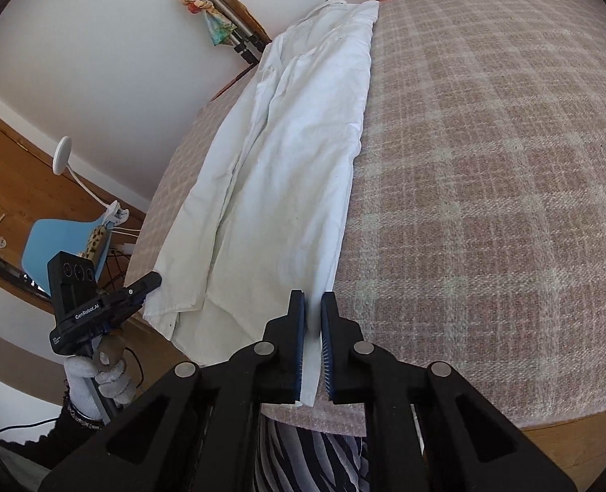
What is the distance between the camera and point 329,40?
232mm

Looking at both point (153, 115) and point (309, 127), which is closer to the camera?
point (309, 127)

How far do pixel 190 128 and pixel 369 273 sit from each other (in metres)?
0.691

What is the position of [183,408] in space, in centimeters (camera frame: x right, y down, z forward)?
(-3.1, 4.3, 5.1)

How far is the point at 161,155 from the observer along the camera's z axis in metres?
1.039

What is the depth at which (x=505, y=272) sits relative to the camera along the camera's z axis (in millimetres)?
84

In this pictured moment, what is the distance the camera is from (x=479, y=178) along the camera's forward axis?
0.107 meters

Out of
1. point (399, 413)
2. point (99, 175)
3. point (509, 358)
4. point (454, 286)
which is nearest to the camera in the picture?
point (399, 413)

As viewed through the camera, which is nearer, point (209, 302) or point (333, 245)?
point (333, 245)

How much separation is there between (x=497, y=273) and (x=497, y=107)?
0.112 meters

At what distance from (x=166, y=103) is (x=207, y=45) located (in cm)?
32.5

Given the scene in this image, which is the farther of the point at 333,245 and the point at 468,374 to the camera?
the point at 333,245

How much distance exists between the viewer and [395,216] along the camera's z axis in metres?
0.131

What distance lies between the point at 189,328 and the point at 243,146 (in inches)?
7.76

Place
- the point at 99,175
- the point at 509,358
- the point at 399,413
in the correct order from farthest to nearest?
the point at 99,175
the point at 509,358
the point at 399,413

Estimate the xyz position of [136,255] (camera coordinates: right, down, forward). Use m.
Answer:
(-0.358, 0.025, 0.462)

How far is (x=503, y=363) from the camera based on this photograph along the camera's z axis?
71mm

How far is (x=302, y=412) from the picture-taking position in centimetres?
13.6

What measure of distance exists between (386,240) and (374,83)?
0.159 m

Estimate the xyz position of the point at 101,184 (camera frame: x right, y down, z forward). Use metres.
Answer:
(-1.389, -0.403, 1.295)

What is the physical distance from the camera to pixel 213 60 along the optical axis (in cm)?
54.7

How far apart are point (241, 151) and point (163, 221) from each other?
0.228 m

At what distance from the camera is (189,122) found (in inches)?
31.83
